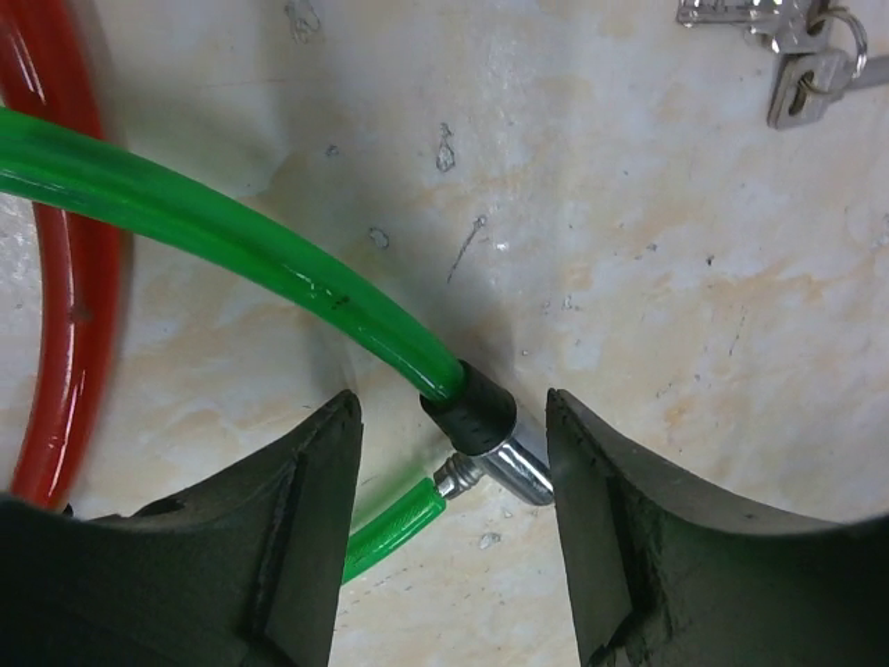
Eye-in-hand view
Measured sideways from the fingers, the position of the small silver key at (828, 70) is 9.4 centimetres right.
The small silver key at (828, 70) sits 13.6 centimetres from the camera.
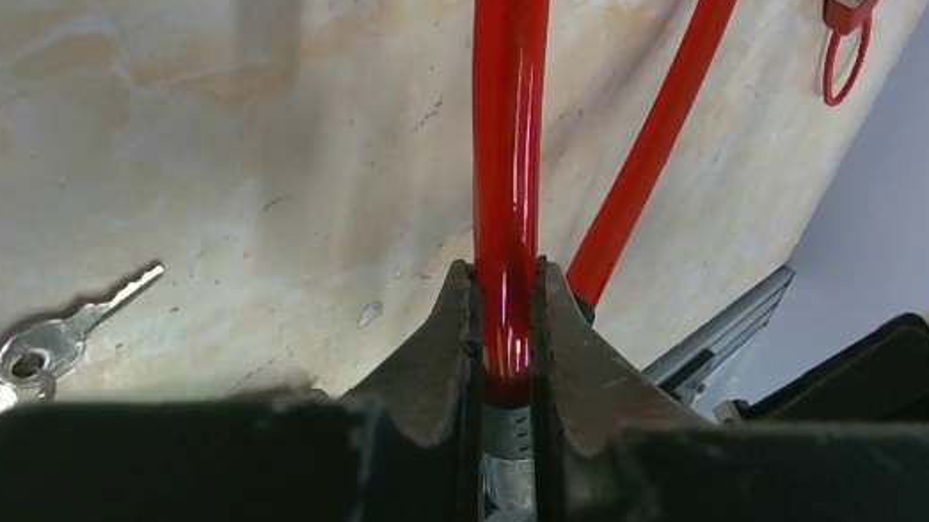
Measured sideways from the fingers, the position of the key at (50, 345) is 8.8 centimetres left.
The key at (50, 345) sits 13.1 centimetres from the camera.
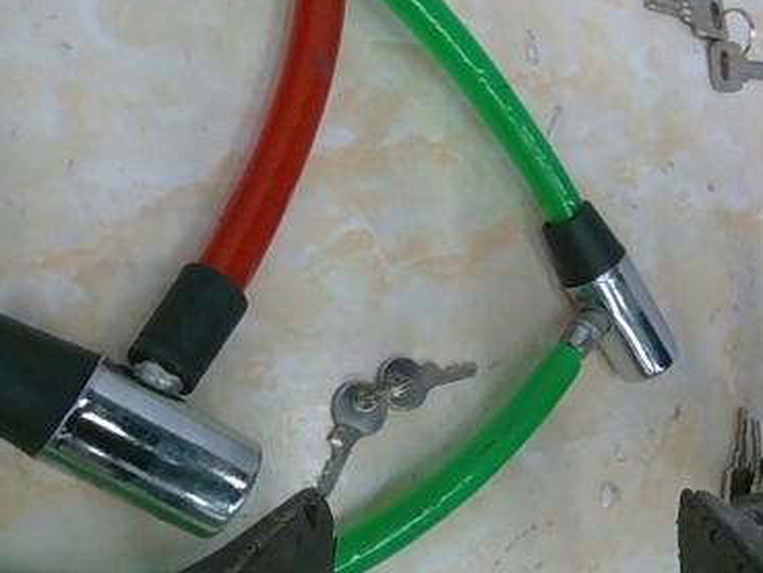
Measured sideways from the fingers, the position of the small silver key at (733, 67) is 8.6 centimetres right.
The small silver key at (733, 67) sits 31.3 centimetres from the camera.
